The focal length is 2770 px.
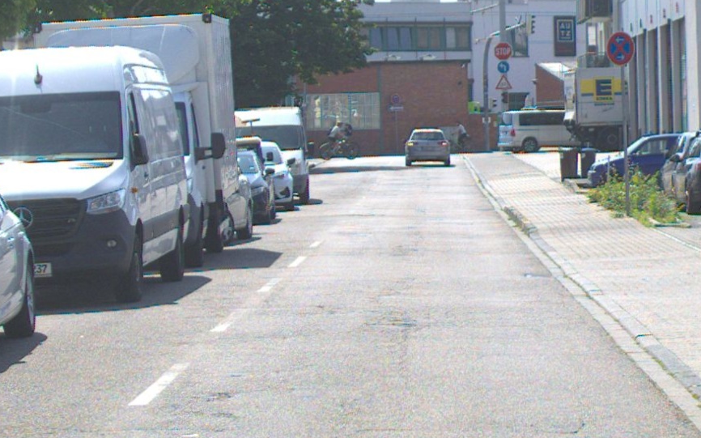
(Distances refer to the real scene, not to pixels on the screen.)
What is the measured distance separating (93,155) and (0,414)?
1115 centimetres

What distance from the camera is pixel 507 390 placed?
17.4m

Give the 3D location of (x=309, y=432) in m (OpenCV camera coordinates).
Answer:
(-0.22, 1.13, 14.78)

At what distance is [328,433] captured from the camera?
14.8 meters

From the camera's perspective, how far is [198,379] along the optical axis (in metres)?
18.4

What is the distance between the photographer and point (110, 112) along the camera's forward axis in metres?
28.8

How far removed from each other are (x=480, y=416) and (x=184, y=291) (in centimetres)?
1331

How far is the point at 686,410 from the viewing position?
16029 mm

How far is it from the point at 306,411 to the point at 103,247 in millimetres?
10878

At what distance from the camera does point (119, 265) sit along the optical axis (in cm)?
2667

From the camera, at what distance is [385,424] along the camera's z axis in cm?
1525

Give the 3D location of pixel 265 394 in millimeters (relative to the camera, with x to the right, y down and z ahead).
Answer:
(-523, 1076, 17145)

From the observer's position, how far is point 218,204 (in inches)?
1363

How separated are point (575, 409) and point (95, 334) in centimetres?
707

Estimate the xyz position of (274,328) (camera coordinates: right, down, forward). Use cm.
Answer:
(-63, 90, 2295)

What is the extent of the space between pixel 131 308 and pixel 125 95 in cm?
271

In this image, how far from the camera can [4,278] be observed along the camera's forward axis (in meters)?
19.6
